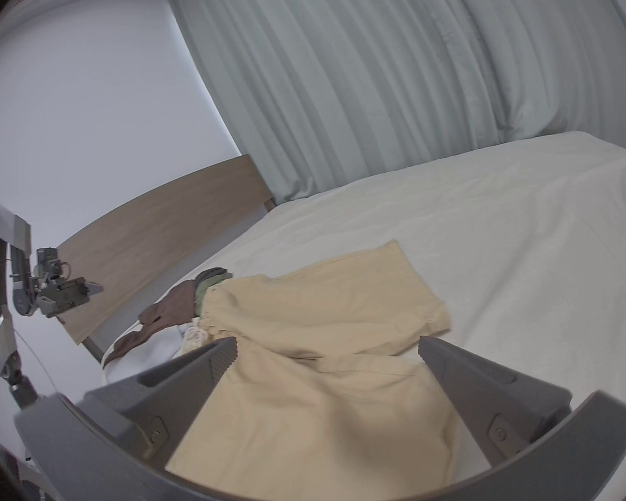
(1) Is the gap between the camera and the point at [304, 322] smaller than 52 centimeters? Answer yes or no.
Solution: Yes.
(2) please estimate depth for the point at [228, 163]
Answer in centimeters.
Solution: It's 123.9 centimeters away.
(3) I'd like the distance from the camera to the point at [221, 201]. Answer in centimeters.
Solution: Approximately 117.0 centimeters.
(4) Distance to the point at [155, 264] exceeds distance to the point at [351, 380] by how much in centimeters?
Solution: Approximately 66.2 centimeters.
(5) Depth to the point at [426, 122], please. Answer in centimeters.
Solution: It's about 77.5 centimeters away.
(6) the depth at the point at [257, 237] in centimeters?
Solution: Roughly 89.9 centimeters.
